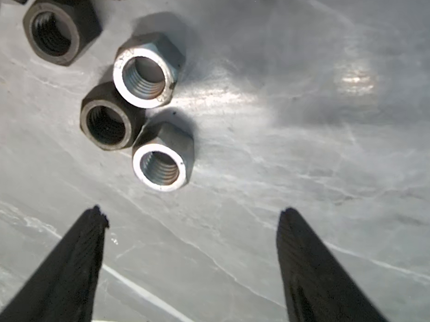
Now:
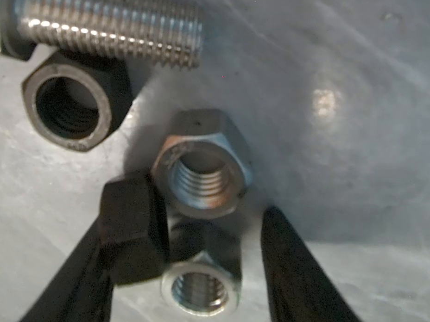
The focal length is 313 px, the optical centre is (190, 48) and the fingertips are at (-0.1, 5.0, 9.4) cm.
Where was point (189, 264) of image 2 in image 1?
[149, 145]
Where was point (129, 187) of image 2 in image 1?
[100, 90]
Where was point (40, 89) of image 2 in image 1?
[33, 22]
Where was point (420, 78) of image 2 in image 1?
out of view
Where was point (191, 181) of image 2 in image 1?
[145, 88]
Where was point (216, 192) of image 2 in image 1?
[159, 91]
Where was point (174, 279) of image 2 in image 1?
[140, 157]
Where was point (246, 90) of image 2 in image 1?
[175, 15]
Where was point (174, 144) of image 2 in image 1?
[121, 51]
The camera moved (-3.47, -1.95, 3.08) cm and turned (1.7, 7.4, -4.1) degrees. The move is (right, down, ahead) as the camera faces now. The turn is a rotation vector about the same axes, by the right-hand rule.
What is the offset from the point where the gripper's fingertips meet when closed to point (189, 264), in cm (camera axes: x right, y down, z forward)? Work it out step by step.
Same point in image 1: (149, 145)
Lens distortion: small
Without the rotation = (149, 145) rotated by (-1.7, -7.4, 4.1) degrees = (99, 153)
Disparity in y = 153 - 264 = -111 px
Pixels from centre = 153 - 48 = 105 px
Depth = (focal length × move down - pixels from centre × move ahead) / disparity = (313 × (-1.95) - 105 × 3.08) / (-111) = (-610.35 - 323.4) / (-111) = -933.75 / (-111) = 8.4 cm
Right of the camera ≈ 0.0 cm
Down from the camera ≈ 5.5 cm
Offset = (right, down, depth) - fingertips = (0.0, 5.5, 8.4) - (-0.1, 5.0, 9.4) = (0.1, 0.5, -1.0) cm
Between the fingers? yes
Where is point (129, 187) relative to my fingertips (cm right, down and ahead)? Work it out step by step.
Same point in image 1: (100, 90)
Lens distortion: small
Without the rotation = (100, 90) rotated by (-1.7, -7.4, 4.1) degrees = (50, 93)
Disparity in y = 93 - 187 = -94 px
Pixels from centre = 93 - 48 = 45 px
Depth = (focal length × move down - pixels from centre × move ahead) / disparity = (313 × (-1.95) - 45 × 3.08) / (-94) = (-610.35 - 138.6) / (-94) = -748.95 / (-94) = 8.0 cm
Right of the camera ≈ -1.5 cm
Down from the camera ≈ 3.3 cm
Offset = (right, down, depth) - fingertips = (-1.5, 3.3, 8.0) - (-0.1, 5.0, 9.4) = (-1.4, -1.7, -1.4) cm
Between the fingers? no
